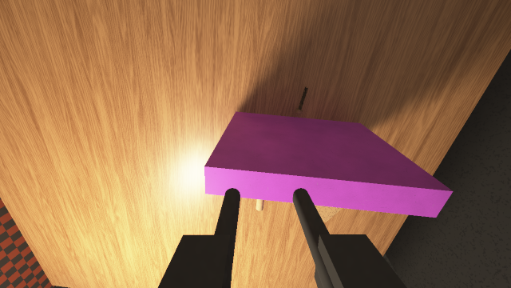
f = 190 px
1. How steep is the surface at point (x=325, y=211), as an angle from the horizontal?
Around 0°.
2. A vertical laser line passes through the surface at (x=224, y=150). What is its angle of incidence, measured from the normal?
Around 90°.
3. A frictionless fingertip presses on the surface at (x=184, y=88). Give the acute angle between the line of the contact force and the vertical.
Around 0°.
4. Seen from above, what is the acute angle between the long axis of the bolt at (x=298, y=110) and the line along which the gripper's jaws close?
Around 78°.
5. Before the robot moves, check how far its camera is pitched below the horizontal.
Around 65°.
